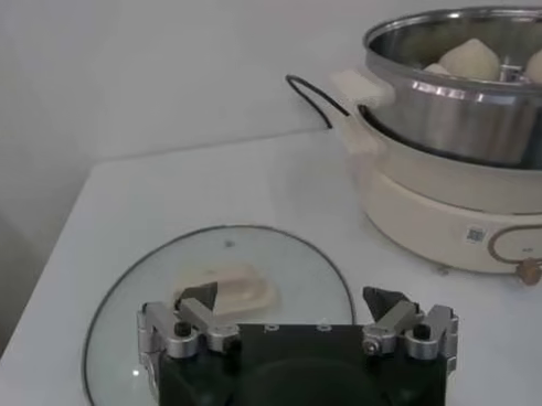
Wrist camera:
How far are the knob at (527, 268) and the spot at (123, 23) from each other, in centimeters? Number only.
62.0
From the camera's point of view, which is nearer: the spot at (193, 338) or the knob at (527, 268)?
spot at (193, 338)
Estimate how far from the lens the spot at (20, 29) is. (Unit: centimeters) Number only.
53.0
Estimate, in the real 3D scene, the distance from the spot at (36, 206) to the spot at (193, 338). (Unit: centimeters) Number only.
68.1
